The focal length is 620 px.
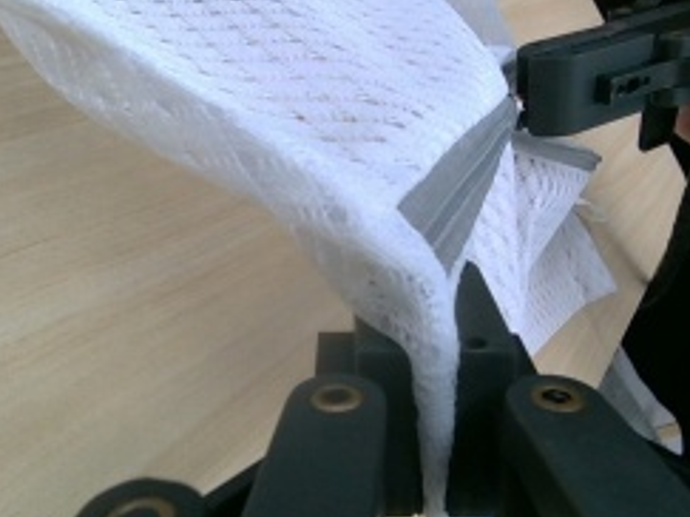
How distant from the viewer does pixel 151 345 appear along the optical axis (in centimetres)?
15.7

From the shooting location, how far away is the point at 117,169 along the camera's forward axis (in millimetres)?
166

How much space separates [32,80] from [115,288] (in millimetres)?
57

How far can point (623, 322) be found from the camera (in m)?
0.358

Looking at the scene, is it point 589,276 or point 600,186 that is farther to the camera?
point 600,186

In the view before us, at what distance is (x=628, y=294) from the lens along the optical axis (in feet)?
1.237

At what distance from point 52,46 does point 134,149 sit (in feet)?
0.205

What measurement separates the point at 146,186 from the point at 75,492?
80 millimetres

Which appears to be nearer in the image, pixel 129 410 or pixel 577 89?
pixel 129 410

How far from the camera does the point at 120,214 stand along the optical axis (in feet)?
0.532

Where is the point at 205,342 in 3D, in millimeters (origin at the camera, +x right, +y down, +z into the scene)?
(-38, 23, 168)

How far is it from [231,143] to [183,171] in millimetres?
93

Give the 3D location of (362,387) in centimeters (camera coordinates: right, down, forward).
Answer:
(0.2, 1.6, 7.4)

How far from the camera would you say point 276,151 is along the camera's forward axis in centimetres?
8.8

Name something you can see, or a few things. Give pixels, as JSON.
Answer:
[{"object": "mesh bag", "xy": [291, 78]}]

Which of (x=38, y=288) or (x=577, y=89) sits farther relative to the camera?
(x=577, y=89)

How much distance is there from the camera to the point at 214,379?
6.55 inches

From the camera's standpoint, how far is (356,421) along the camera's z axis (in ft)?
0.222
